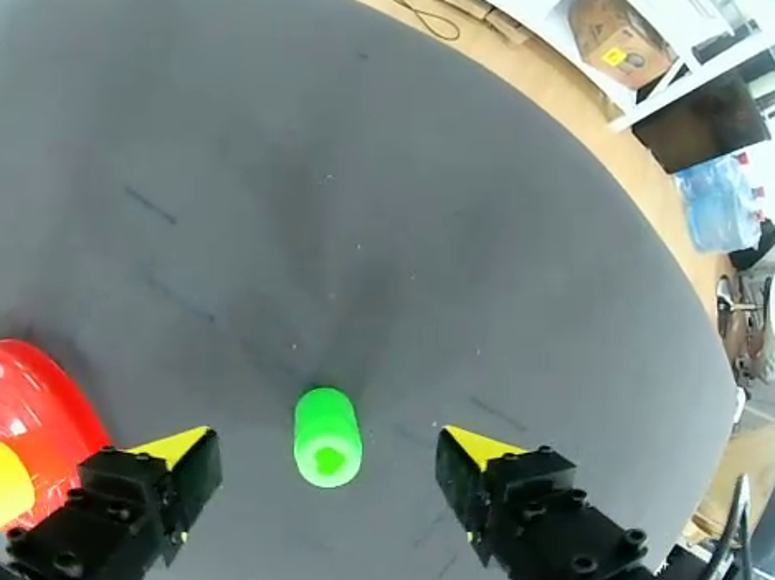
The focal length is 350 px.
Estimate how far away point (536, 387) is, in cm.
17.0
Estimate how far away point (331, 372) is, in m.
0.163
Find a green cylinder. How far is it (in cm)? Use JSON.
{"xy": [326, 451], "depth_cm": 11.2}
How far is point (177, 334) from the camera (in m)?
0.158
